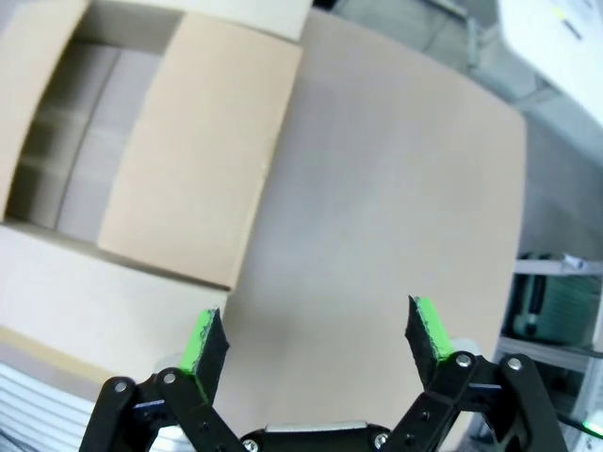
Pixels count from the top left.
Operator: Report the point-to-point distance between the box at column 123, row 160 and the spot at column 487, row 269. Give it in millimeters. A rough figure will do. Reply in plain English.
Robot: Just about 497 mm.
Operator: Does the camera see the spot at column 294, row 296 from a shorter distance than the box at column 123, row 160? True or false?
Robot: False.
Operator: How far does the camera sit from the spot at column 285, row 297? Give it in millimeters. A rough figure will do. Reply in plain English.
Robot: That's 403 mm.
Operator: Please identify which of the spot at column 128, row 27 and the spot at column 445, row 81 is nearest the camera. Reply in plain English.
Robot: That's the spot at column 128, row 27.
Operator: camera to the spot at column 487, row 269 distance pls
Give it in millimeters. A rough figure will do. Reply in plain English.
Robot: I'd estimate 472 mm.
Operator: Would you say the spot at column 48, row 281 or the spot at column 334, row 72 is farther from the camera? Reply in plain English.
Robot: That would be the spot at column 334, row 72.
